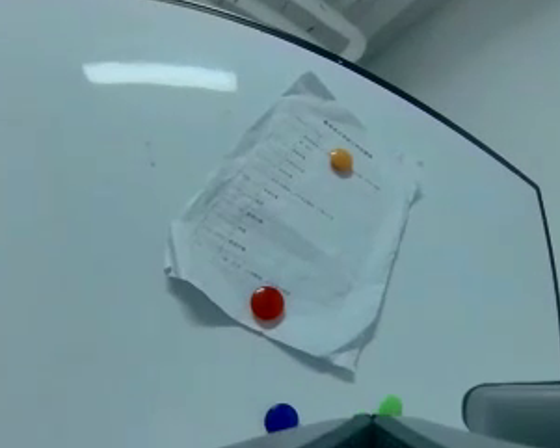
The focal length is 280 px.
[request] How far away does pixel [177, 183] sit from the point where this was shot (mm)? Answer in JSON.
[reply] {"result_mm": 271}
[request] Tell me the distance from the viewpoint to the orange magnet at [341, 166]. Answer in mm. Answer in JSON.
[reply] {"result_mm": 326}
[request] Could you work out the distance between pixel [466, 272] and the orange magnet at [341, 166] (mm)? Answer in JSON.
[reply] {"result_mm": 226}
